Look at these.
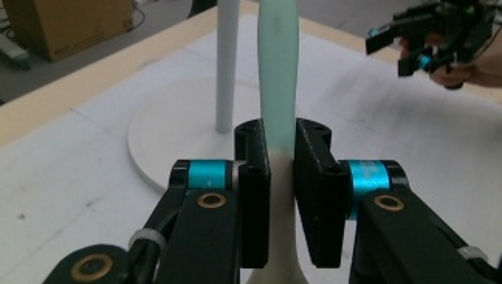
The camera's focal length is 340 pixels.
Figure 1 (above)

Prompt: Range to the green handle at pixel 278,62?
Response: 0.121 metres.

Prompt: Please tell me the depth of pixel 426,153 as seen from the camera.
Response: 0.412 metres.

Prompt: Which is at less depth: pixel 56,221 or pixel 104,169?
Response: Pixel 56,221.

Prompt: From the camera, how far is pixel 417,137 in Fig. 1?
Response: 0.431 metres.

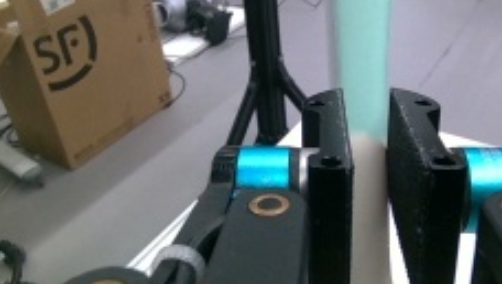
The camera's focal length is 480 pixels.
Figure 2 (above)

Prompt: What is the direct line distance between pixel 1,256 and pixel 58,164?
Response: 0.497 metres.

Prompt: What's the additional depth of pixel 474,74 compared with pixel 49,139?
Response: 0.286 metres.

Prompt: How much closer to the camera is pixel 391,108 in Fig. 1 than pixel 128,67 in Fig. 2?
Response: 1.369 metres.

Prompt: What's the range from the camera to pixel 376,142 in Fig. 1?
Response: 0.415 metres.

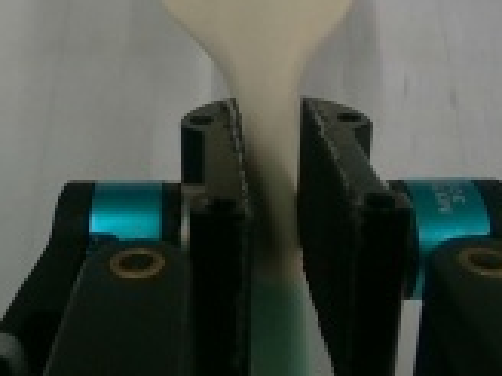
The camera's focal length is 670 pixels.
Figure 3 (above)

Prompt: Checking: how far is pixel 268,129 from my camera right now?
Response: 0.106 metres.

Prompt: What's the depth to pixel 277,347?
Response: 0.091 metres.

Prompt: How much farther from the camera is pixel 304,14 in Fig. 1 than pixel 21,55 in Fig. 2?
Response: 0.753 metres.

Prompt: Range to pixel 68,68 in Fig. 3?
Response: 0.157 metres.

